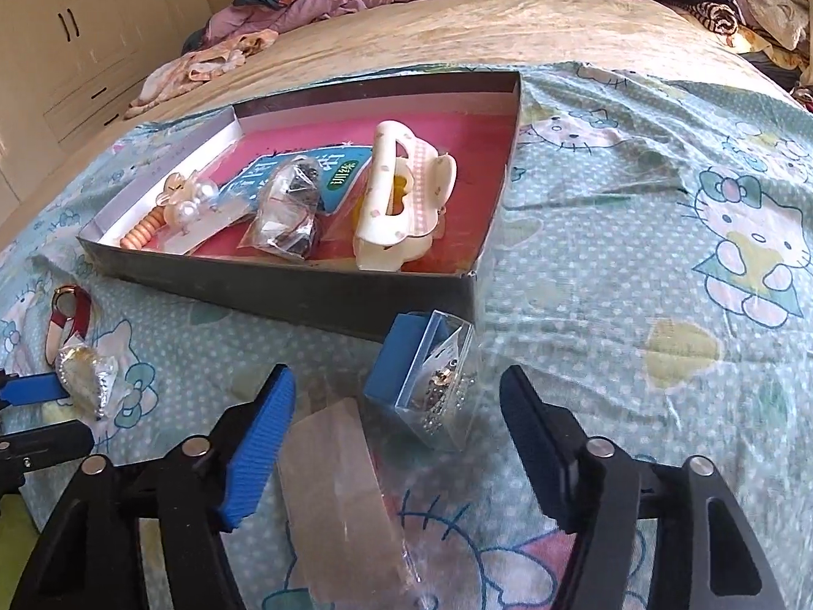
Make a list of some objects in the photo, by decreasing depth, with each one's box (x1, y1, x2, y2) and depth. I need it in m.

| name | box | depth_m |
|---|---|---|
| blue card | [221, 145, 372, 215] | 0.252 |
| orange spiral hair tie | [120, 205, 166, 250] | 0.241 |
| clear plastic bag | [153, 194, 254, 255] | 0.223 |
| clear plastic bag | [240, 155, 322, 261] | 0.174 |
| white plastic hair clip | [354, 121, 456, 272] | 0.141 |
| shallow cardboard box | [78, 72, 519, 341] | 0.136 |
| clear plastic box | [364, 311, 478, 451] | 0.101 |
| beige rectangular packet | [278, 398, 406, 603] | 0.097 |

